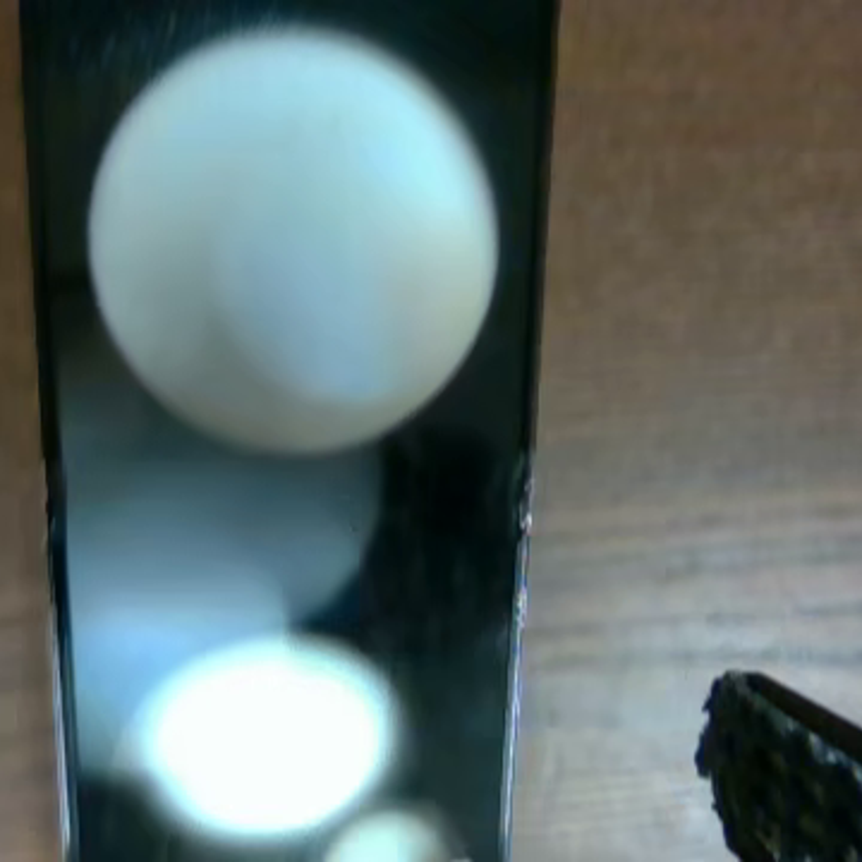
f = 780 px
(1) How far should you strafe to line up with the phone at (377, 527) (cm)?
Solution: right by 0.3
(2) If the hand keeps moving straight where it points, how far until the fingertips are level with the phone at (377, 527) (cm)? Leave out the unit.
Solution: 3.4
